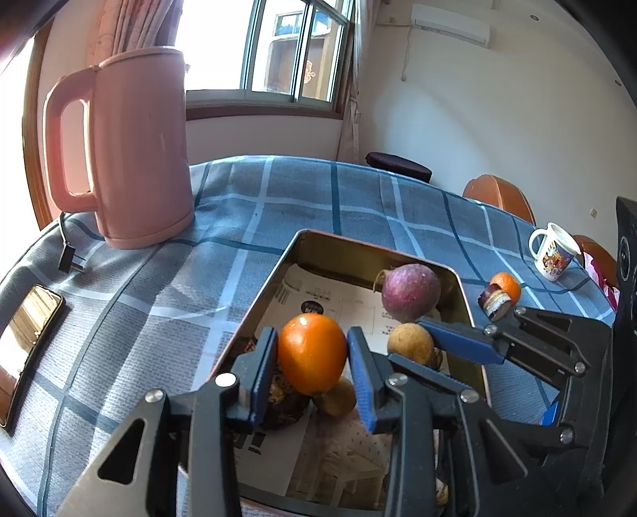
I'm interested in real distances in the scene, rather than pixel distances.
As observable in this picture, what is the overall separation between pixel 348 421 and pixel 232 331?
102mm

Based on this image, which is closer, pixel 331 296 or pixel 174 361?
pixel 174 361

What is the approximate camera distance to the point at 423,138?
6.389ft

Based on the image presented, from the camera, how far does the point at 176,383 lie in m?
0.126

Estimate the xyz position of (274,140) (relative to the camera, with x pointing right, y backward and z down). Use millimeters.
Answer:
(-234, -1388, -849)

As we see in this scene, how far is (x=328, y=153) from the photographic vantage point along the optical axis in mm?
2052

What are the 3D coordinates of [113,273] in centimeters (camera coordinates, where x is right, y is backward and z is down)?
(-20.1, -18.6, 0.2)

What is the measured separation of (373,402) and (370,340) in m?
0.113

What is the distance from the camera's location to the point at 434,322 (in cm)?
12.4

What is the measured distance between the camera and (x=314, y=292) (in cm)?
21.1

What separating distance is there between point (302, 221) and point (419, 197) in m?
0.207

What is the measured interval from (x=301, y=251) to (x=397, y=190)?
9.27 inches

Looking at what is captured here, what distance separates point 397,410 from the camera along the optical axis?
0.066 m

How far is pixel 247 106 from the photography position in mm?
1051

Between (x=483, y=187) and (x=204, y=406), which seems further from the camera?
(x=483, y=187)

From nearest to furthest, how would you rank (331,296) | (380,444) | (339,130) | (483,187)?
1. (380,444)
2. (331,296)
3. (483,187)
4. (339,130)

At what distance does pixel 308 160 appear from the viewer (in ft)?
1.206
